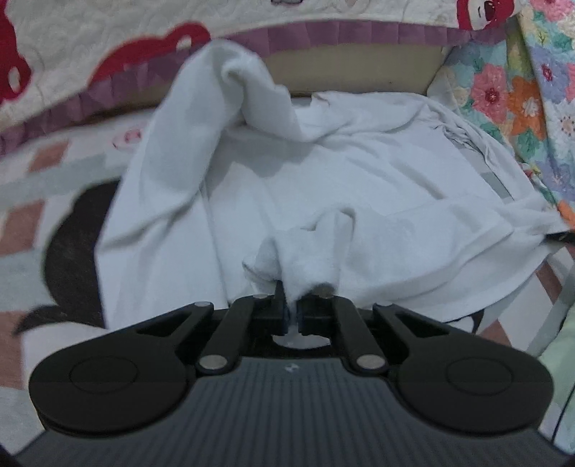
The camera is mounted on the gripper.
Input: Let me check the distance from the point at [76, 127] to the point at [279, 423]. I need it in cm. Just the number.
Output: 44.6
Input: How much larger is the depth of the point at [102, 184] than that of the point at [279, 423], in cm? Just the number.
Output: 19.6
Input: the point at [514, 162] further than 100 cm from cam
Reply YES or NO.
Output: NO
Input: I'd like the distance from the camera to the point at [120, 84]. I need it in cm. Just the number.
Output: 29.9
